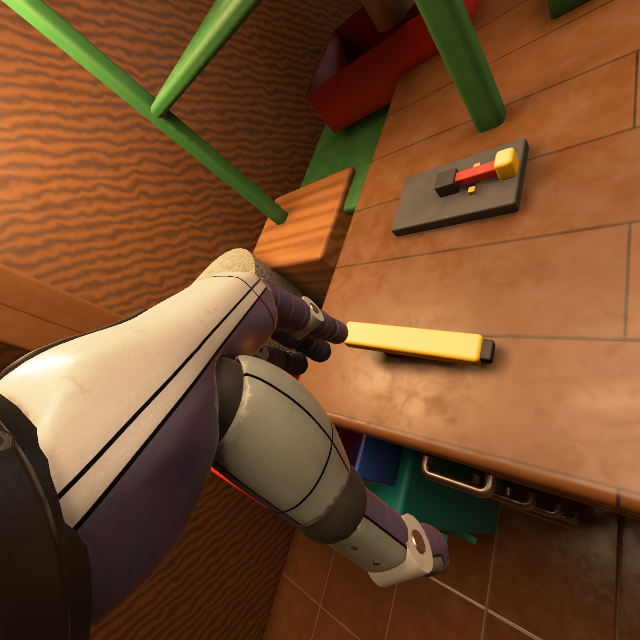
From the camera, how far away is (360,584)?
1331 mm

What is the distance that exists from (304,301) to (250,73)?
169.8cm

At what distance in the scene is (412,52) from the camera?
0.806 meters

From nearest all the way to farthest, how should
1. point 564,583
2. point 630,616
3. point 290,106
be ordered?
point 630,616 → point 564,583 → point 290,106

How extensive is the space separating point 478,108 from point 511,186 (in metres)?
0.173

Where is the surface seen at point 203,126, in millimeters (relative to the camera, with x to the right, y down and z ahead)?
(-447, -742, 1327)

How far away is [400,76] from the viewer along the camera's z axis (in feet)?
2.838

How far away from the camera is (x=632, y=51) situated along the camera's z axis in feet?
1.537

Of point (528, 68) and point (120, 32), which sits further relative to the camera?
point (120, 32)

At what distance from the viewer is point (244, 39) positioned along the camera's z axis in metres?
1.454

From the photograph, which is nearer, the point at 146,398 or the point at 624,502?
the point at 146,398

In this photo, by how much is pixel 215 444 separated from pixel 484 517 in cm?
124.4

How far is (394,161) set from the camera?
0.726 metres

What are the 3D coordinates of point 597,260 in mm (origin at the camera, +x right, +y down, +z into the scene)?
(310, -66, 386)

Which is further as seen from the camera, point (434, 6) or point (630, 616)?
point (630, 616)

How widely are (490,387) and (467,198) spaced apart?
0.288 meters

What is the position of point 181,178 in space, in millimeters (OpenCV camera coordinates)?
(-507, -518, 1267)

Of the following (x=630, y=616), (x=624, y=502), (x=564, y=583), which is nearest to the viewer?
(x=624, y=502)

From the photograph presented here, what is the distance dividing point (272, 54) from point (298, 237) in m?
1.142

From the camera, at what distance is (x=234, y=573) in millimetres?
1410

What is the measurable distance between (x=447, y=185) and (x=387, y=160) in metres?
0.259

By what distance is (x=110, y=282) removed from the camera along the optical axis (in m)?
1.107

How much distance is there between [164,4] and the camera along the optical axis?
1228 mm
